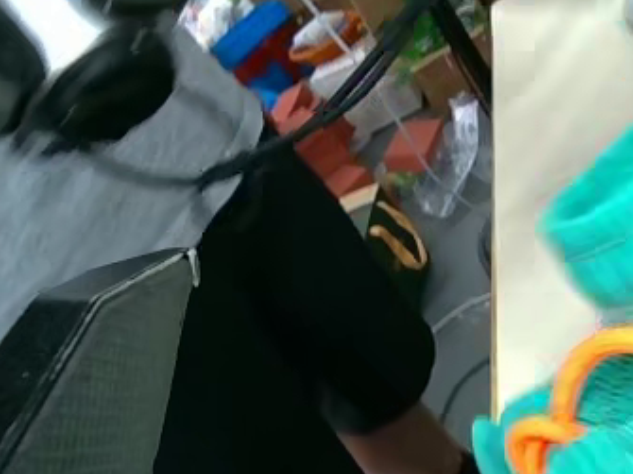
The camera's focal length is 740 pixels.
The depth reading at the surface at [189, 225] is 0.543 m.
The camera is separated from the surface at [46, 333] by 0.075 m.
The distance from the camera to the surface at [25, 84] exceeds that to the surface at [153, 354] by 0.192 m.
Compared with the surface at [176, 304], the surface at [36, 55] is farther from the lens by 0.176 m.
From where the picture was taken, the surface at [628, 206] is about 0.212 m away.
